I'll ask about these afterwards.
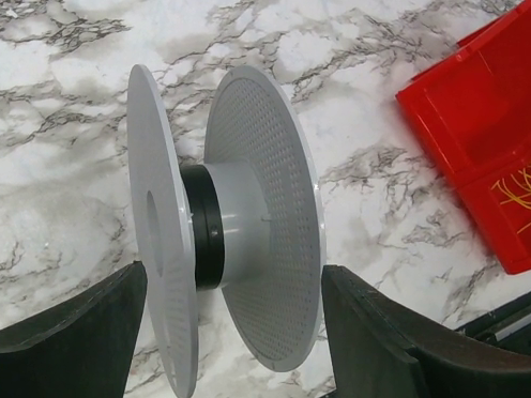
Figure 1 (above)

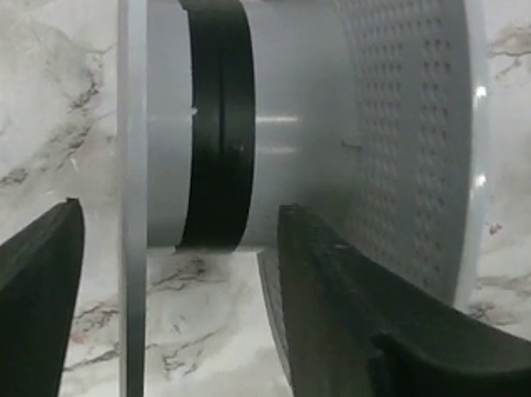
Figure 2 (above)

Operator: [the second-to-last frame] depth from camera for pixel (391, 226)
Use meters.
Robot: 0.451 metres
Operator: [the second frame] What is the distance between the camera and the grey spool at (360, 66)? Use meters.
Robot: 0.172 metres
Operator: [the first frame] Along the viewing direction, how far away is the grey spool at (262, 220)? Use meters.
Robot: 0.243 metres
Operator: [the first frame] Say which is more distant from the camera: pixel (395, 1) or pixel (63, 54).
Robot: pixel (395, 1)
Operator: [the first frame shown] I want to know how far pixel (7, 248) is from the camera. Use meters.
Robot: 0.316 metres
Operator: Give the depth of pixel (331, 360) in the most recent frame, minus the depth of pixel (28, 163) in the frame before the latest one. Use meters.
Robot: -0.233 metres
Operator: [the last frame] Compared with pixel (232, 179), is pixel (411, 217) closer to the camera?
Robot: yes
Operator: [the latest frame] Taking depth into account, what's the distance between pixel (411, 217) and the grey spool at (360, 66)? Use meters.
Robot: 0.048 metres
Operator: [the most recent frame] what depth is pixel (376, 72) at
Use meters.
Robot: 0.163 metres
